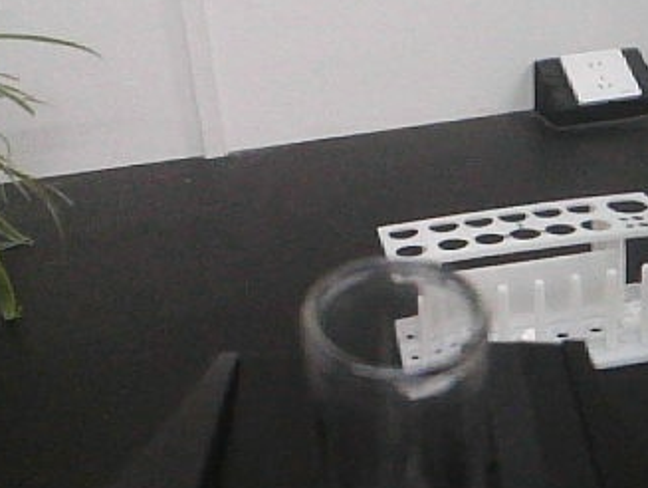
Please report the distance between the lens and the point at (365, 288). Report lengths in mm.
106 mm

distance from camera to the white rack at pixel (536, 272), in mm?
730 mm

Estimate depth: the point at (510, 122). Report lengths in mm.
1256 mm

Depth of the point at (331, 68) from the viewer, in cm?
123.6 cm

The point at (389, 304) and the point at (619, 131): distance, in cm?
114.9 cm

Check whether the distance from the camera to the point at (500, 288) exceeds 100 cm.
No

